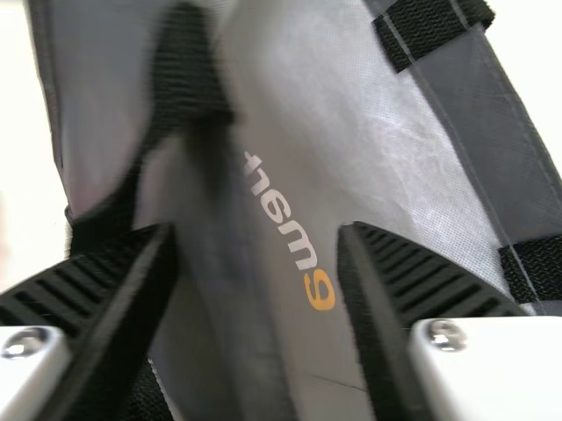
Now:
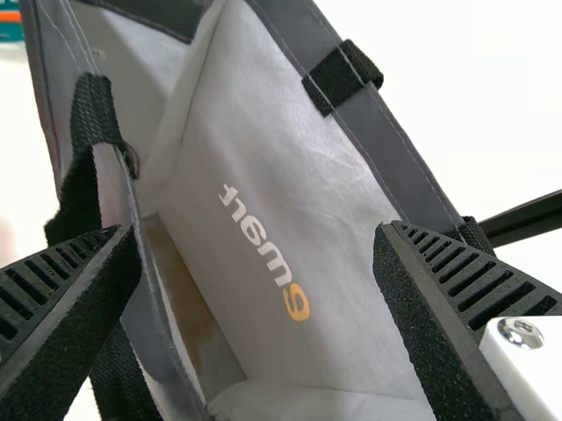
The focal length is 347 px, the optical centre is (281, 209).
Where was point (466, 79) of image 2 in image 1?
[530, 27]
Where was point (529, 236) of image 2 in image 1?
out of view
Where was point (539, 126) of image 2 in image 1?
out of view
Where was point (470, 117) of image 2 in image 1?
[527, 76]
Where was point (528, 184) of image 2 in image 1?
out of view
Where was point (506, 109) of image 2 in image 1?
out of view
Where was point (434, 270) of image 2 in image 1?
on the gripper
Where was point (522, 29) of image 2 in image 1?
out of view
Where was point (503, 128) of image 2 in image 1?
out of view
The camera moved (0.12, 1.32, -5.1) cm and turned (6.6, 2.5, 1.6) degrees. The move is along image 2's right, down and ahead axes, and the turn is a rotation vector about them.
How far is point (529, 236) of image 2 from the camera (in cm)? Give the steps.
Match in image 1: out of view, so can't triangulate
Depth by eye: about 44.4 cm
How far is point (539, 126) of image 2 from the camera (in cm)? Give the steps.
Match in image 1: out of view, so can't triangulate
Depth by eye: about 39.9 cm
